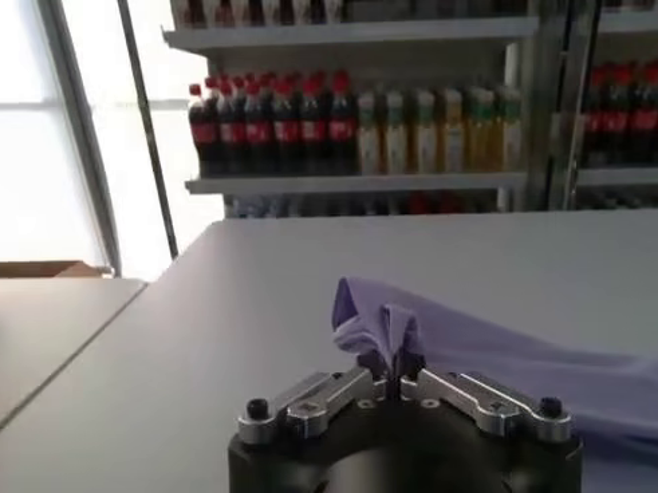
How far into the scene is the spot at pixel column 609, row 130, counting from the camera?
About 41.7 inches.
Which is at a greater distance from the camera, the spot at pixel column 338, row 87 or the spot at pixel column 73, row 353?
Probably the spot at pixel column 338, row 87.
Tell me if the spot at pixel column 323, row 131 is farther away than the spot at pixel column 322, row 347. Write 1 for yes and 0 for no.
1
Is the spot at pixel column 279, row 154 or is the spot at pixel column 638, row 323 the farther one from the camera?
The spot at pixel column 279, row 154, it's more distant.
How long would a straight line from the spot at pixel column 638, row 323 to the spot at pixel column 73, row 353 be?
It comes to 19.2 inches.
What is the true 3D distance from the spot at pixel column 609, row 130 to the spot at pixel column 323, row 131?
They're about 28.4 inches apart.
